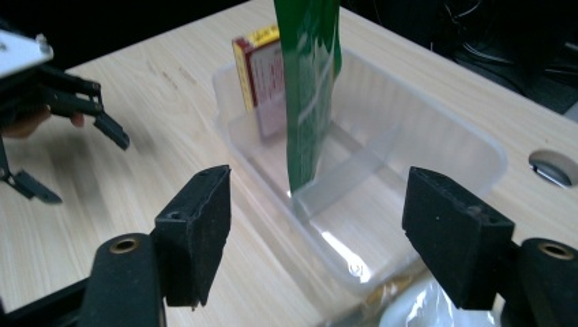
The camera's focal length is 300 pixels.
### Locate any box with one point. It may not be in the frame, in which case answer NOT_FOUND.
x=263, y=82

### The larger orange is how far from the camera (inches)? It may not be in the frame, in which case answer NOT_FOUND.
NOT_FOUND

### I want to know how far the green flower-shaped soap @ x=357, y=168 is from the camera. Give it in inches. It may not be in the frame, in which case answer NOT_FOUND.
NOT_FOUND

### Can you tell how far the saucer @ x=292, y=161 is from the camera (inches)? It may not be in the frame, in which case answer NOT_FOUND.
NOT_FOUND

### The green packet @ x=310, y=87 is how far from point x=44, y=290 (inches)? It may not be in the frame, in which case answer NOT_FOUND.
Roughly 11.3 inches

